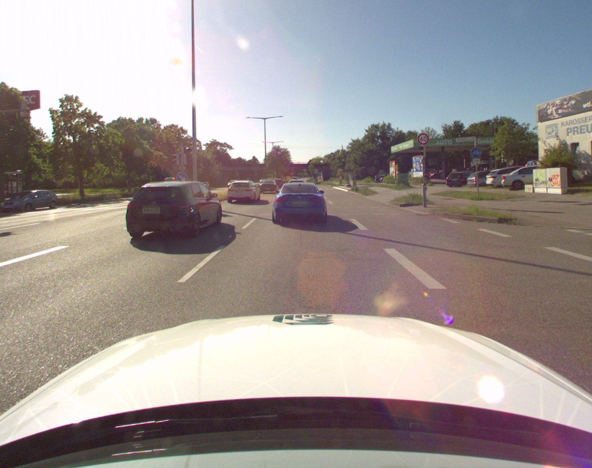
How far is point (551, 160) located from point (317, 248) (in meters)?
20.7

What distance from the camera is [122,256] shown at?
7653 millimetres

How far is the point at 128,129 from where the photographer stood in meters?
50.7

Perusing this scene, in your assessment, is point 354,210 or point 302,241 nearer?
point 302,241

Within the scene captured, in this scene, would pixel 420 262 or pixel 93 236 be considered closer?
pixel 420 262

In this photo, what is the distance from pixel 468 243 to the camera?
28.0 ft

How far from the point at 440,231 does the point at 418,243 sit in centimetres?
226

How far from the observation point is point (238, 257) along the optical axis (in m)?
7.35

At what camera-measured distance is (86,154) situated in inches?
1710

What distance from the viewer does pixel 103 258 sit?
7451mm

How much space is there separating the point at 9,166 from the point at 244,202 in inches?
870

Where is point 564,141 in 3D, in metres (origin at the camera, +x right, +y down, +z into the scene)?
(19.68, -6.67, 25.95)

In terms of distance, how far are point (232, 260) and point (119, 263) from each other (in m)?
2.13

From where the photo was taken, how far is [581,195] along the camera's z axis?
708 inches

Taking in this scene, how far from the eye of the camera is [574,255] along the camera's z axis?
6973mm

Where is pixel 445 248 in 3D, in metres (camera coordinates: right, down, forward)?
(3.20, 0.27, 7.97)

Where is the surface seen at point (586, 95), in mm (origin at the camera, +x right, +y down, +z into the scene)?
(19458, -9095, 23232)

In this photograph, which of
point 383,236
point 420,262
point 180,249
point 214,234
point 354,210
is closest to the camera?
point 420,262

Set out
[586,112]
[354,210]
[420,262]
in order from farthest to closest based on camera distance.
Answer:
[586,112] → [354,210] → [420,262]

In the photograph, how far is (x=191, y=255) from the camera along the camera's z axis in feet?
24.6

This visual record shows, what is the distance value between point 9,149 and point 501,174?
131 feet

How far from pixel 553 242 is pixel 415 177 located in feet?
127

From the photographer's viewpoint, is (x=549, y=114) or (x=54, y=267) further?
(x=549, y=114)
